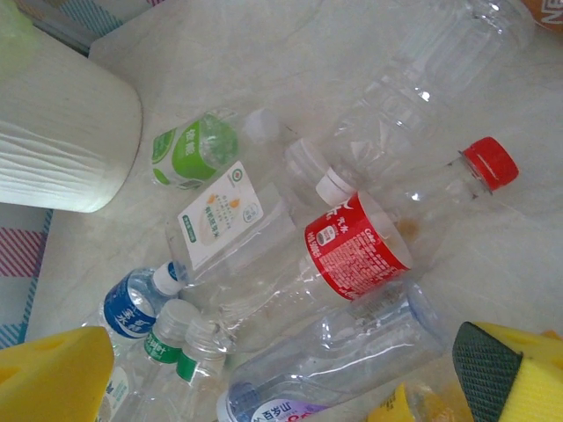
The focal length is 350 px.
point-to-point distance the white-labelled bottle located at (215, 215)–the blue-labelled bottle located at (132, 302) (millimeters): 127
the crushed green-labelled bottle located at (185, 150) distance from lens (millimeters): 337
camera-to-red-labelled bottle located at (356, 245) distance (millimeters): 211
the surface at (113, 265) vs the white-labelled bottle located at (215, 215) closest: white-labelled bottle located at (215, 215)
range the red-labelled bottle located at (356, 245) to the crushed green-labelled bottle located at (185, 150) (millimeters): 204
